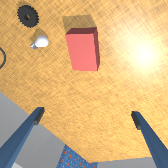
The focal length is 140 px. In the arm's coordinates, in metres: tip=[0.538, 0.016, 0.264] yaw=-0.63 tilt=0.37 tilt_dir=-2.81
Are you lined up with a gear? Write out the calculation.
Gear: pixel (25, 18)
Going straight down, the gripper lands at: (114, 25)
Error right in the picture ≈ -0.201 m
Error up in the picture ≈ -0.002 m
Picture right, in the arm's axes = (cos(yaw), sin(yaw)) = (cos(-0.63), sin(-0.63)) = (0.808, -0.589)
Picture up, in the arm's axes = (-sin(yaw), cos(yaw)) = (0.589, 0.808)
Move = error right · picture right + error up · picture up = -0.201 · (0.808, -0.589) + (-0.002) · (0.589, 0.808) = (-0.164, 0.117) m
Target = tip + move = (0.538, 0.016) + (-0.164, 0.117) = (0.374, 0.133) m
Length of the move = √((-0.164)² + 0.117²) = 0.201 m
Lined up (within 0.02 m)? 0.201 ≥ 0.02, so no
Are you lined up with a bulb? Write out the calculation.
Bulb: pixel (40, 42)
Going straight down, the gripper lands at: (114, 25)
Error right in the picture ≈ -0.162 m
Error up in the picture ≈ -0.049 m
Picture right, in the arm's axes = (cos(yaw), sin(yaw)) = (cos(-0.63), sin(-0.63)) = (0.808, -0.589)
Picture up, in the arm's axes = (-sin(yaw), cos(yaw)) = (0.589, 0.808)
Move = error right · picture right + error up · picture up = -0.162 · (0.808, -0.589) + (-0.049) · (0.589, 0.808) = (-0.160, 0.056) m
Target = tip + move = (0.538, 0.016) + (-0.160, 0.056) = (0.378, 0.072) m
Length of the move = √((-0.160)² + 0.056²) = 0.170 m
Lined up (within 0.02 m)? 0.170 ≥ 0.02, so no
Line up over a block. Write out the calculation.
Block: pixel (83, 49)
Going straight down, the gripper lands at: (114, 25)
Error right in the picture ≈ -0.055 m
Error up in the picture ≈ -0.044 m
Picture right, in the arm's axes = (cos(yaw), sin(yaw)) = (cos(-0.63), sin(-0.63)) = (0.808, -0.589)
Picture up, in the arm's axes = (-sin(yaw), cos(yaw)) = (0.589, 0.808)
Move = error right · picture right + error up · picture up = -0.055 · (0.808, -0.589) + (-0.044) · (0.589, 0.808) = (-0.070, -0.003) m
Target = tip + move = (0.538, 0.016) + (-0.070, -0.003) = (0.468, 0.013) m
Length of the move = √((-0.070)² + (-0.003)²) = 0.070 m
Lined up already (within 0.02 m)? 0.070 ≥ 0.02, so no
